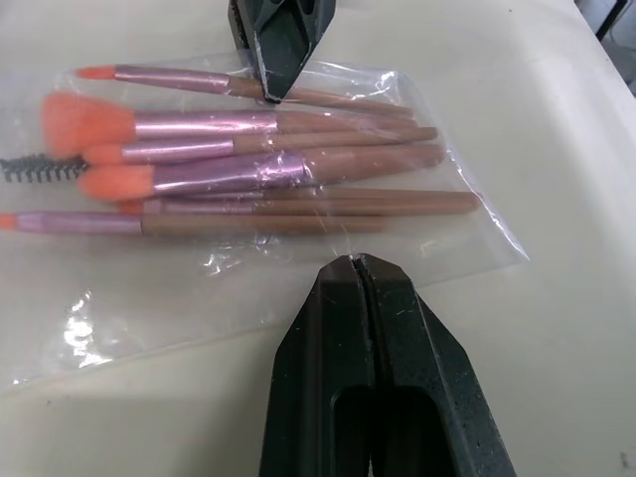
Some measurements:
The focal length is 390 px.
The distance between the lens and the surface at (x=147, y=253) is 9.6cm.
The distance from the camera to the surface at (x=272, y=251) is 10.0cm.
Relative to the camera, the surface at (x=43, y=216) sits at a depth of 9.7cm.
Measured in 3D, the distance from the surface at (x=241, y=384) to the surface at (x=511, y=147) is 11.2cm.
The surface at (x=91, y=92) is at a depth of 12.5cm.
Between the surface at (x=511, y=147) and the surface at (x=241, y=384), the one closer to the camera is the surface at (x=241, y=384).
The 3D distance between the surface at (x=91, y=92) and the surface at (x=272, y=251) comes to 8.3cm.
